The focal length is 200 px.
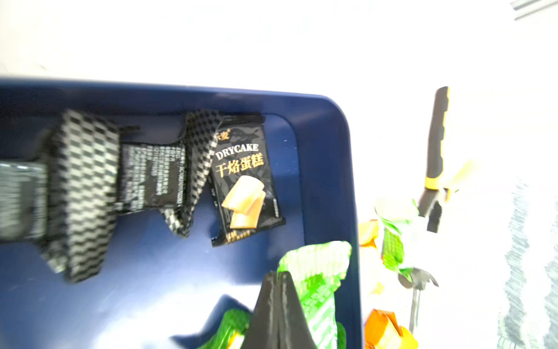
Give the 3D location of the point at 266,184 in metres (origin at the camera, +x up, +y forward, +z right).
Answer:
(-0.006, 0.131, -0.008)

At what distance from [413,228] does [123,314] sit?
0.297 meters

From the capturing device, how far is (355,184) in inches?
7.95

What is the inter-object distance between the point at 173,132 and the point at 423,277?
11.99 inches

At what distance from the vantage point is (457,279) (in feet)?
1.077

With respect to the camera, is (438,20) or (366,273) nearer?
(366,273)

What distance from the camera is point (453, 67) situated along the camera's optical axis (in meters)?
0.289

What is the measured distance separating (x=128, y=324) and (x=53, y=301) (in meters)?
0.036

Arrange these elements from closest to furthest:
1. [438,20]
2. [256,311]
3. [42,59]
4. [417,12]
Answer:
[256,311], [42,59], [417,12], [438,20]

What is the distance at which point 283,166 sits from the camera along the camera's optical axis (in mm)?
157

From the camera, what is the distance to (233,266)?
141 mm

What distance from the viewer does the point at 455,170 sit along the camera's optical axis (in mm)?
305

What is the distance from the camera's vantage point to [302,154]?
159mm

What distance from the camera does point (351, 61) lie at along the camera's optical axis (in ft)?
0.623

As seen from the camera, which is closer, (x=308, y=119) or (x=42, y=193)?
(x=42, y=193)

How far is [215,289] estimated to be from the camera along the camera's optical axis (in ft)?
0.445

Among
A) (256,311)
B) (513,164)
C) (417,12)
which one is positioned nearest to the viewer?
(256,311)

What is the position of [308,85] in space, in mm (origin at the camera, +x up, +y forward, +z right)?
(70, 167, 24)

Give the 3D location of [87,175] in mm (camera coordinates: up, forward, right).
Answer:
(0, 81, -78)

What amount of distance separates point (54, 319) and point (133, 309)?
0.032 meters

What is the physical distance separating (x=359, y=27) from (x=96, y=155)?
8.95 inches

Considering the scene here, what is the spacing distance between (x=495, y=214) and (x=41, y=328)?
0.623 meters
